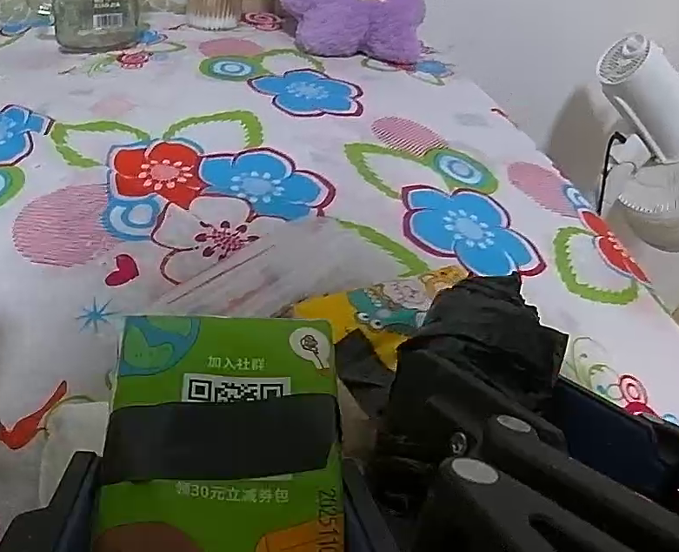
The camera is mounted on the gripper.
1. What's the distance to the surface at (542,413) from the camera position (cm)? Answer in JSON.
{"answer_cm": 13.3}
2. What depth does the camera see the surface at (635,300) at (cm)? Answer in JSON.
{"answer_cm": 27.6}
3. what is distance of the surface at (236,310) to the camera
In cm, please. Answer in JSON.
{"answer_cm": 17.6}
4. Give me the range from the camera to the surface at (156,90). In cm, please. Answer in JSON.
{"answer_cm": 34.8}
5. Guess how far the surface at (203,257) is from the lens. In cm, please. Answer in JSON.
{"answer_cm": 22.6}
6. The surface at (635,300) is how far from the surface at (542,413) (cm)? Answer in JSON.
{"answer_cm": 18.7}
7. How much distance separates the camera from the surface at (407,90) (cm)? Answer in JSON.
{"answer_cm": 42.5}
